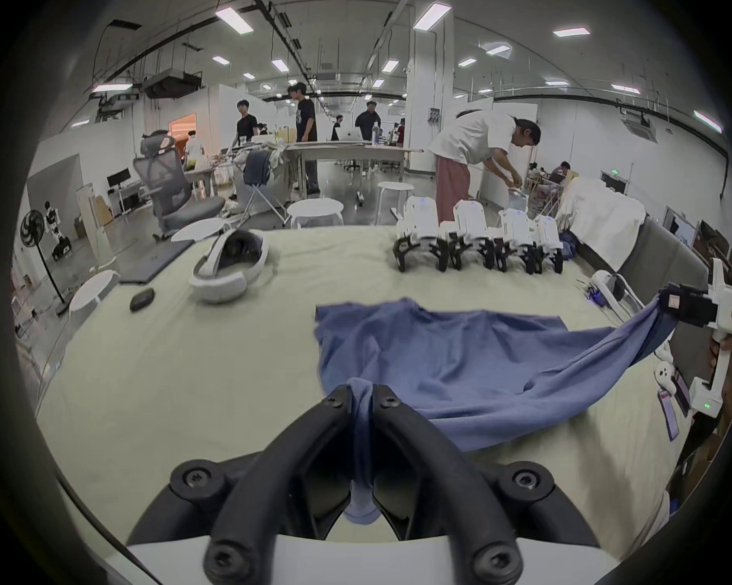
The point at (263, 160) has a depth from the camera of 62.0in.
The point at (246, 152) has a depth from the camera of 61.9in.
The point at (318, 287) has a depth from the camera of 20.7in.
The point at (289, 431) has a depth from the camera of 2.7in.
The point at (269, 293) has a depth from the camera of 19.7in.
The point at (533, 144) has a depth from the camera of 39.5in.
